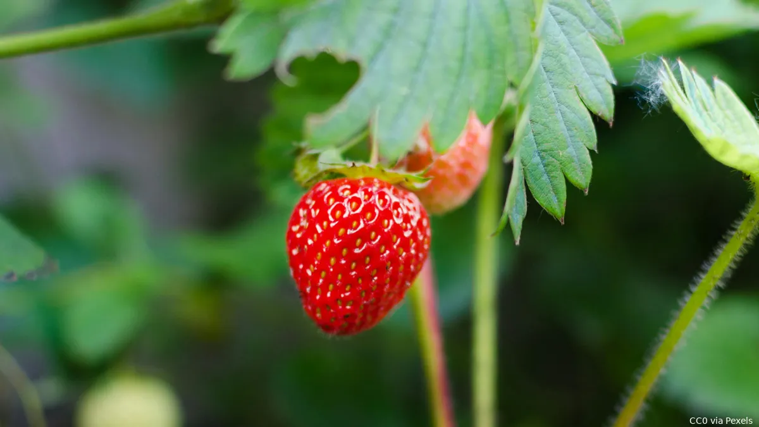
Input: How do the spot at pixel (449, 163) and the spot at pixel (372, 60) compare, which is closer to the camera?
A. the spot at pixel (449, 163) B. the spot at pixel (372, 60)
Output: B
Input: How far away does the green sepal at (341, 168) sit from the point where this was shot?
A. 412mm B. 191mm C. 281mm
Output: B
Input: distance camera the strawberry at (356, 250)
A. 372mm B. 188mm
Output: B
Input: Depth reading at the spot at pixel (322, 304)?
A. 937mm B. 321mm C. 548mm D. 188mm
Output: D
Input: The spot at pixel (499, 35) is how far from the camera?
A. 64mm B. 40mm C. 104mm D. 166mm
Output: D
Input: Distance, the spot at pixel (322, 304) to the green sepal at (341, 168)?
A. 24mm B. 14mm C. 9mm D. 41mm
Output: A
Input: Checking: how far is the spot at pixel (499, 35) from the strawberry at (356, 250)?
A. 11mm B. 46mm C. 29mm D. 18mm
Output: B
